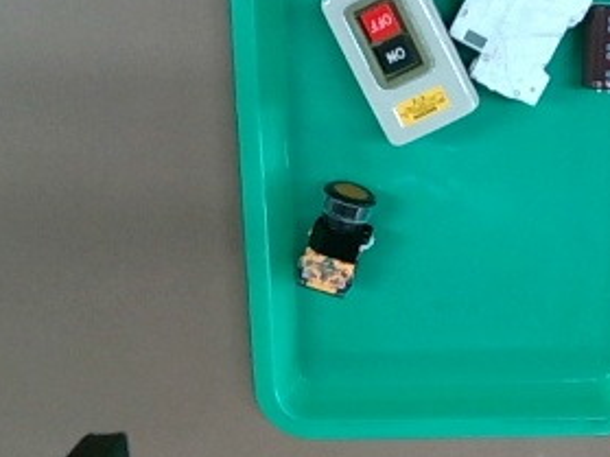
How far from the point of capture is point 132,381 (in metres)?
0.625

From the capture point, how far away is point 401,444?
61.0cm

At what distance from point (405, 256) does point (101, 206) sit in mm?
203

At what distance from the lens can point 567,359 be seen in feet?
1.872

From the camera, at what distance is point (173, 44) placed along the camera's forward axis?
54.6 centimetres

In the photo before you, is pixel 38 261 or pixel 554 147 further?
pixel 38 261

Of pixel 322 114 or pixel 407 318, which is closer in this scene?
pixel 322 114

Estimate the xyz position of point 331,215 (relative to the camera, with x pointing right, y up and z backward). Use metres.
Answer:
(0.017, 0.009, -0.532)

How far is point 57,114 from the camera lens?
57.2 cm

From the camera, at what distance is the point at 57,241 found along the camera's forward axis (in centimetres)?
60.0

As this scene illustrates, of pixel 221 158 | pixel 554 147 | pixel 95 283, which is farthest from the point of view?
pixel 95 283

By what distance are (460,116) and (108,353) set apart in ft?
0.984

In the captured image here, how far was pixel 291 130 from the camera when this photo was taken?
1.798 feet

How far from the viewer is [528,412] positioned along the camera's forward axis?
22.33 inches

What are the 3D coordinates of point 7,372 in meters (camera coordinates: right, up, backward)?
(-0.201, -0.097, -0.637)

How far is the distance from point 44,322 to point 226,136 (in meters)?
0.184

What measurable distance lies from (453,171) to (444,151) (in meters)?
0.014

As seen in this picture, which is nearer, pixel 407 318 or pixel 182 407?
pixel 407 318

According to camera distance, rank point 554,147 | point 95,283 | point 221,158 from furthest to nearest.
point 95,283, point 221,158, point 554,147

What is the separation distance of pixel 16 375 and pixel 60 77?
21.3 cm

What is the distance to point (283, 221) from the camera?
21.85 inches

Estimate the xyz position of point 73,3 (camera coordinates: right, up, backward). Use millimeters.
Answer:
(-145, 143, -548)
